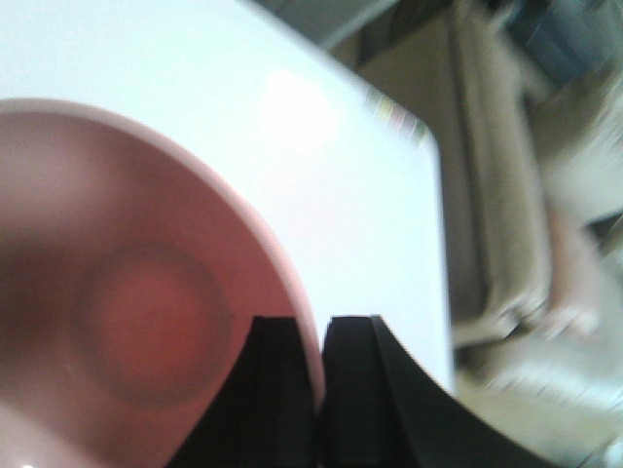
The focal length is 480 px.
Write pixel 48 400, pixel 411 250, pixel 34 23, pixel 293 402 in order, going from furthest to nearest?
pixel 411 250 → pixel 34 23 → pixel 48 400 → pixel 293 402

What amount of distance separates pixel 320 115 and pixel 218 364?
1.649ft

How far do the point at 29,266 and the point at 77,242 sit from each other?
0.02m

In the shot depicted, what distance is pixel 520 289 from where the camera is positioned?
981 millimetres

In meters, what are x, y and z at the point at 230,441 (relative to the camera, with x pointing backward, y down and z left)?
(-0.076, 0.034, 0.012)

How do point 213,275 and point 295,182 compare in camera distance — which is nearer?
point 213,275

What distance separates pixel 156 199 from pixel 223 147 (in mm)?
355

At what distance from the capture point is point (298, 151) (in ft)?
1.90

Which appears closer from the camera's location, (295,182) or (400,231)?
(295,182)

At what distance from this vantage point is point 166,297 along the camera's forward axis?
17.0 cm

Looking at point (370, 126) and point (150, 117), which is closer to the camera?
point (150, 117)

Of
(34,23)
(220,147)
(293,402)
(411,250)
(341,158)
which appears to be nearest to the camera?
(293,402)

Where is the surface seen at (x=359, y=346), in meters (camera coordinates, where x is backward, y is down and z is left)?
(-0.101, 0.026, -0.011)

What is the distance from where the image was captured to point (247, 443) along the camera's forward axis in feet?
0.25

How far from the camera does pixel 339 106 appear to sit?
0.66m

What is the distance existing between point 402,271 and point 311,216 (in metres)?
0.17

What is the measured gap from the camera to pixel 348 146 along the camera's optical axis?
25.65 inches

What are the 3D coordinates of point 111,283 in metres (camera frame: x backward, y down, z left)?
(-0.173, 0.022, 0.071)

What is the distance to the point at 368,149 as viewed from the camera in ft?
2.23

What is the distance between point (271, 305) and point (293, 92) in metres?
0.49

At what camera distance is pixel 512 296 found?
97.8 centimetres

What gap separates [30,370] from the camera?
6.44 inches

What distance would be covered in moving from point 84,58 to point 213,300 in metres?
0.35
